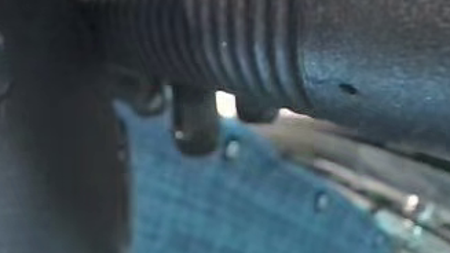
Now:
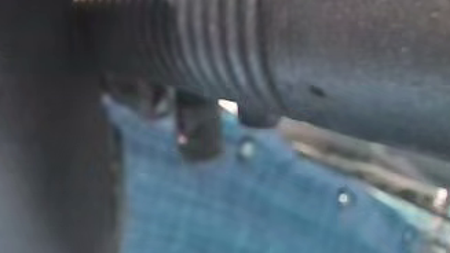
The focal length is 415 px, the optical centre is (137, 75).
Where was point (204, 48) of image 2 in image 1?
moved
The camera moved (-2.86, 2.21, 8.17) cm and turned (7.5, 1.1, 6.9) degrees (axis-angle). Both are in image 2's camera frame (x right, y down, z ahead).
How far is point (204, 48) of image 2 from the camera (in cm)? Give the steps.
Same point in image 1: it moved, so can't triangulate
Depth by eye ≈ 6.7 cm
